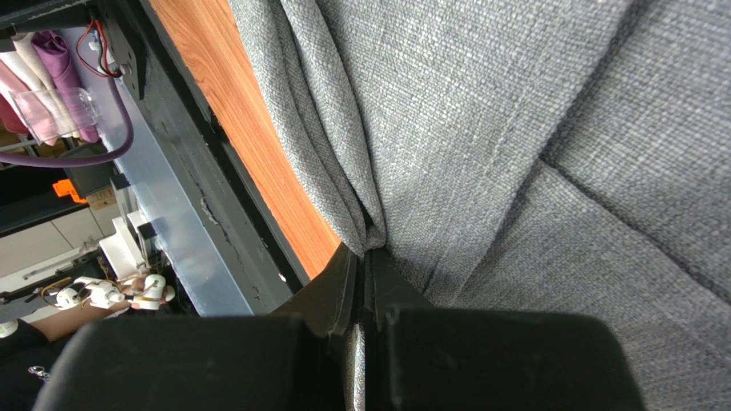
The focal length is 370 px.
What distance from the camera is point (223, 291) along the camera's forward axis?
42.7 centimetres

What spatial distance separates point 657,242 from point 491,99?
4.4 centimetres

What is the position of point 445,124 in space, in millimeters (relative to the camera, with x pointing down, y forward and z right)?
(-20, 94, 22)

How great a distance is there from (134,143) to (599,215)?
0.544 metres

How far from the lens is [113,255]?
88.0cm

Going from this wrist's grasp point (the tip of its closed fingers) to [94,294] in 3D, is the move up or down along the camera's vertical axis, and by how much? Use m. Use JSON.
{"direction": "down", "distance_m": 0.188}

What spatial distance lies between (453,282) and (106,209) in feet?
11.685

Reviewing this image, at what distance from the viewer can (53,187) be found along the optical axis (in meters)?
2.958

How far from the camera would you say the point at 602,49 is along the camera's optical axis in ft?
0.208

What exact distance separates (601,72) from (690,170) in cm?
2.3

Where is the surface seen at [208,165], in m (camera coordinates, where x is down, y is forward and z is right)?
(-0.030, 0.286, -0.119)

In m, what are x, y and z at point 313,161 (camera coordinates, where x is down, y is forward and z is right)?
(-0.013, 0.116, -0.015)

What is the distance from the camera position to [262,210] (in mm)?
265

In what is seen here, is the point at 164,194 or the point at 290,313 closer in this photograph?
the point at 290,313

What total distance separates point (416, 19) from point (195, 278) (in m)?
0.554

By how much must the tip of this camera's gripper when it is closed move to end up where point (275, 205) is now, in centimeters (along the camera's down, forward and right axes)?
(-1.7, 7.2, -5.1)

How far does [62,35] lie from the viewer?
58.6cm

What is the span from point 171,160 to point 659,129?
0.378 metres

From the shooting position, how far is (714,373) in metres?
0.075

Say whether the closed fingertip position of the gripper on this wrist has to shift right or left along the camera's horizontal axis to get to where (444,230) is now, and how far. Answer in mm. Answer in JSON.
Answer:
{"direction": "right", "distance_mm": 25}

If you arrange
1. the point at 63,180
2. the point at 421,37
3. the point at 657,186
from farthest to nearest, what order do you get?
the point at 63,180 > the point at 421,37 > the point at 657,186

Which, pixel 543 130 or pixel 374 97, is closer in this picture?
pixel 543 130

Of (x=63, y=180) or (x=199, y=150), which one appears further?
(x=63, y=180)

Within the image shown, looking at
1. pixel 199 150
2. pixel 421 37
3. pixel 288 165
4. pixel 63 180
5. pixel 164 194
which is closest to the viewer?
pixel 421 37

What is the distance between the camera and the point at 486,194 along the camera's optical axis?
93 millimetres

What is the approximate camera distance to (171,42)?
0.852ft

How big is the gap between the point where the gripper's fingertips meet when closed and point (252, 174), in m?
0.112
